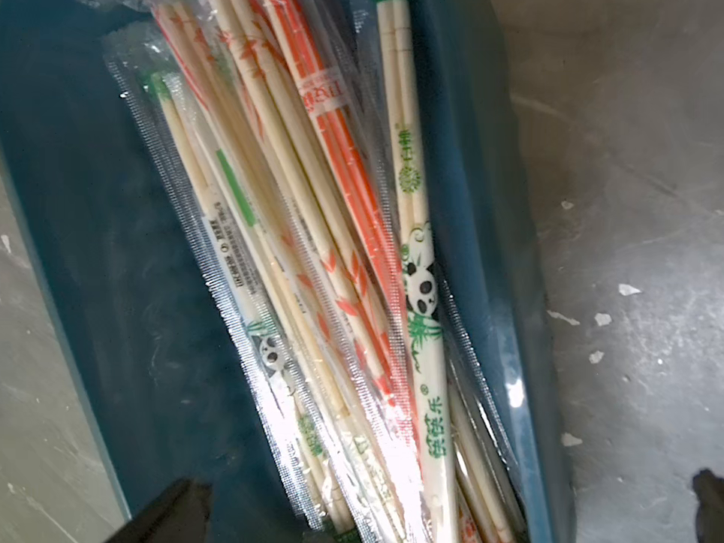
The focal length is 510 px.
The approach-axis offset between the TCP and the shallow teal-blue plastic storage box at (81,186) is 10 cm.
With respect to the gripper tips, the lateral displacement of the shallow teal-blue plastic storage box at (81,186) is 12 cm to the left.
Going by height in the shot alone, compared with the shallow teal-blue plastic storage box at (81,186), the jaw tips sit lower.
